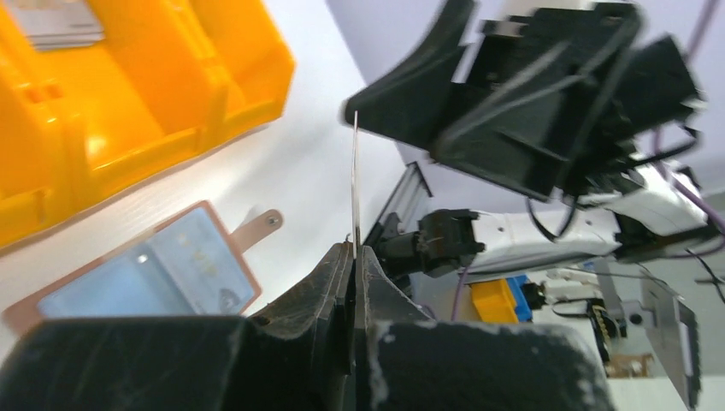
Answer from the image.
dist pixel (524, 181) to pixel (234, 148) (millimetres): 296
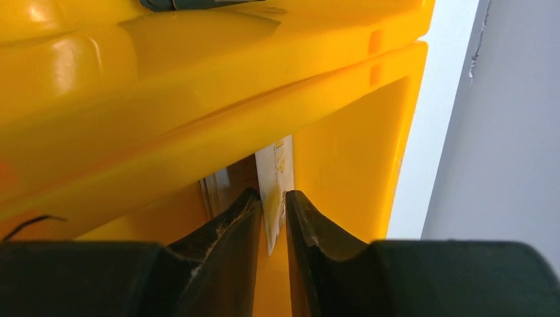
dist pixel (528, 47) to pixel (455, 202) (millimetres): 282
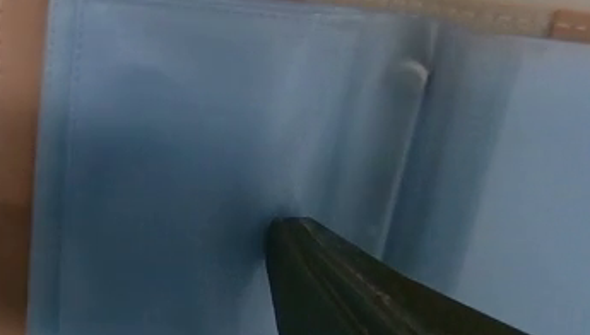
dist pixel (24, 199) to pixel (272, 252) (millimetres): 53
